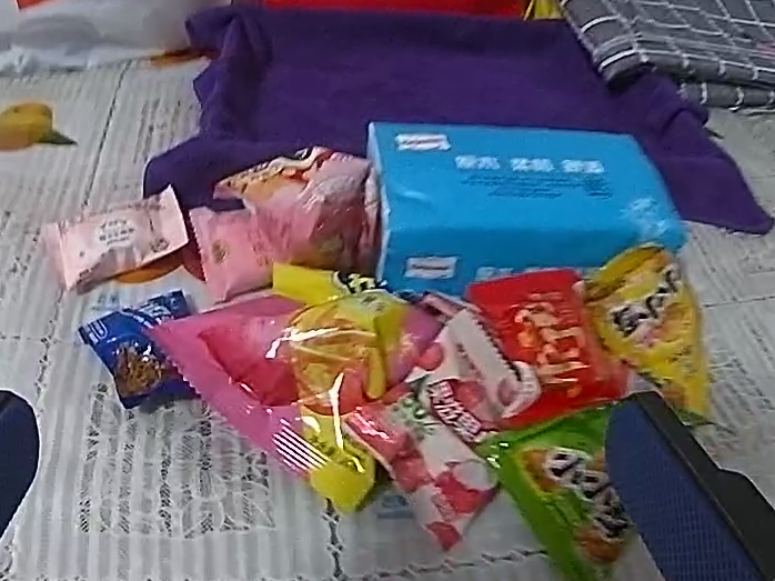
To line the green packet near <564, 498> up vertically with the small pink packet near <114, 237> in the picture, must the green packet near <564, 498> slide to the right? No.
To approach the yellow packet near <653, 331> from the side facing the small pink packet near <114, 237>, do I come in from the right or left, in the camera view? Left.
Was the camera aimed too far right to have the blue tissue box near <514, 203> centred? No.
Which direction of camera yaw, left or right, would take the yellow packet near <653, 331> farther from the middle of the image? Left.
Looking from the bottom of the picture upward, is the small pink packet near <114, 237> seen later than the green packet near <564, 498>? Yes.
